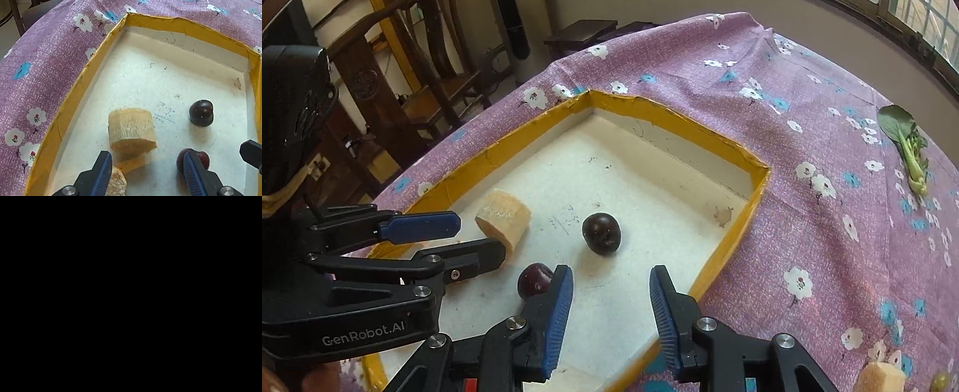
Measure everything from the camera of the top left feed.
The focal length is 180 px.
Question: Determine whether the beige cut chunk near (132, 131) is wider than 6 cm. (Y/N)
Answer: N

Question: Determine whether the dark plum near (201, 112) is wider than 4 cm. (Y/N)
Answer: N

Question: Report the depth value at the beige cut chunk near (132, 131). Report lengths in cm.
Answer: 13.6 cm, roughly.

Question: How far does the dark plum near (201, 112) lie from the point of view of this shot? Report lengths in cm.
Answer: 16.9 cm, roughly.

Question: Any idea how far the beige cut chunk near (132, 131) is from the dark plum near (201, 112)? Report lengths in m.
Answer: Just about 0.071 m.

